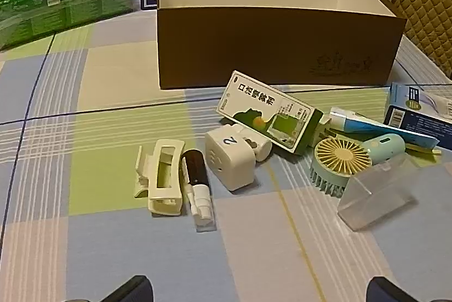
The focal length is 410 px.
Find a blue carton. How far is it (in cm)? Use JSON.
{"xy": [432, 116], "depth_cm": 48.8}
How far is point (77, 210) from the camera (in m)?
0.382
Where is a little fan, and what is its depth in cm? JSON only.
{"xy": [338, 162], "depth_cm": 41.6}
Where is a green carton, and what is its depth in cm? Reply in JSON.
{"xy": [270, 111], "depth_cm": 45.7}
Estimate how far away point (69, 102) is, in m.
0.501
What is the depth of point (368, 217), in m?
0.407
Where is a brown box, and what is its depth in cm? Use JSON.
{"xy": [275, 48], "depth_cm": 52.1}
